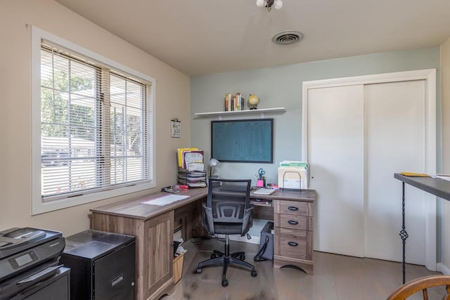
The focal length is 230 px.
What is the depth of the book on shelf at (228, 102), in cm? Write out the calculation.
Opposite edges: (228, 93), (228, 111)
Physical size ~ 26.4 cm
Size in the image = 111 - 93 = 18 px
Distance = focal length * physical size / size in the image = 230 * 26.4 / 18 = 337.3 cm
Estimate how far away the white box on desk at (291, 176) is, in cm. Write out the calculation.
Opposite edges: (278, 178), (307, 178)
Physical size ~ 35.9 cm
Size in the image = 307 - 278 = 29 px
Distance = focal length * physical size / size in the image = 230 * 35.9 / 29 = 284.7 cm
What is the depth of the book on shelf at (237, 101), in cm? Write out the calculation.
Opposite edges: (238, 92), (237, 110)
Physical size ~ 25.8 cm
Size in the image = sqrt((238 - 237)**2 + (110 - 92)**2) = 18 px
Distance = focal length * physical size / size in the image = 230 * 25.8 / 18 = 329.7 cm
